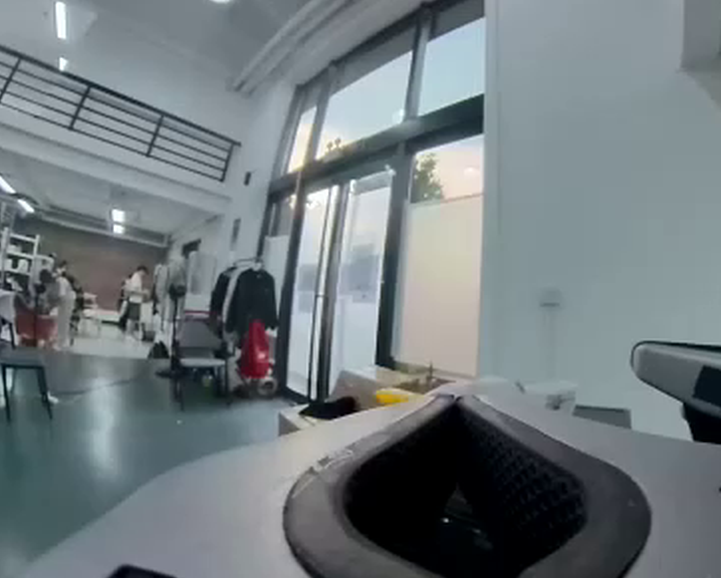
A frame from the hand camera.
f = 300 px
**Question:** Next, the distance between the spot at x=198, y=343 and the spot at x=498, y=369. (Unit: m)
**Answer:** Estimated: 2.84m.

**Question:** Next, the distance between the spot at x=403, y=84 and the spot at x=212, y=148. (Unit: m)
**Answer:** Estimated: 3.59m.

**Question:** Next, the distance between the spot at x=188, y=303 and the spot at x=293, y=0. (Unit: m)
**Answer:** Estimated: 4.72m.

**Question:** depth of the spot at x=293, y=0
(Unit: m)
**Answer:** The camera is 3.60m from the spot at x=293, y=0.

